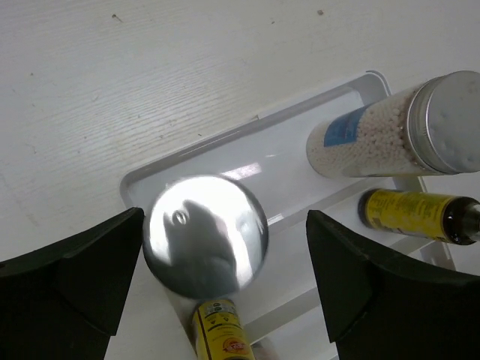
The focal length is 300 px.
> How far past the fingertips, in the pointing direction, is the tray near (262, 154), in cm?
12.7 cm
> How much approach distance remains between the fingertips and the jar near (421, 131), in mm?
43 mm
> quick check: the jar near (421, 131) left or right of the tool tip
Right
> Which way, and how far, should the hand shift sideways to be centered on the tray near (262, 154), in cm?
3.3 cm right
